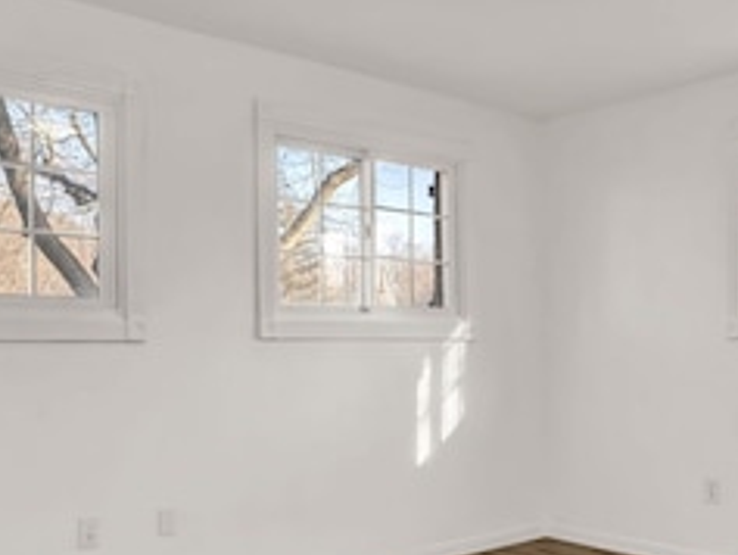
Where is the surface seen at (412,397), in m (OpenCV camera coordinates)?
(0.25, 0.65, 4.65)

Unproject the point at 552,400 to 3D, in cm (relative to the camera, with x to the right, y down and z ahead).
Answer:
(112, 75, 522)

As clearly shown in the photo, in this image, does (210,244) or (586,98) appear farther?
(586,98)

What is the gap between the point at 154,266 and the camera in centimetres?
379

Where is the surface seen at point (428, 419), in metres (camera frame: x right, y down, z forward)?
(0.33, 0.78, 4.70)

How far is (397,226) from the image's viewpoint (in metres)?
4.79

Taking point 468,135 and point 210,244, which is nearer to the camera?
point 210,244

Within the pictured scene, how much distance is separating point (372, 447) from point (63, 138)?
201 cm

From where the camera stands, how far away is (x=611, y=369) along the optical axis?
4.88 meters

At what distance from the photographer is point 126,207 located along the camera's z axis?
3.73 meters

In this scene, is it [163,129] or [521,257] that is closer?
[163,129]

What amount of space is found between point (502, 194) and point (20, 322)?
9.27 ft

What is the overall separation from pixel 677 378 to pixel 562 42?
72.3 inches

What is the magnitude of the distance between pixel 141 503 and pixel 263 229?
4.33 feet

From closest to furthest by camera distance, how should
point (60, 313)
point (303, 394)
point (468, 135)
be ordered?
point (60, 313) < point (303, 394) < point (468, 135)

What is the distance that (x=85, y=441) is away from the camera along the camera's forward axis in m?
3.54

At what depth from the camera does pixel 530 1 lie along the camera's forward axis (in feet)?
11.8

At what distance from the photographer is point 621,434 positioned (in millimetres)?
4803

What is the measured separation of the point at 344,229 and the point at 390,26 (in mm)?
1080

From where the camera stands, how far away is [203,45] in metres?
4.03

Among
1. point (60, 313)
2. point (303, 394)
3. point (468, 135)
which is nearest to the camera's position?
point (60, 313)

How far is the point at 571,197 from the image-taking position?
17.1 ft

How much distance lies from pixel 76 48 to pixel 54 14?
0.14m
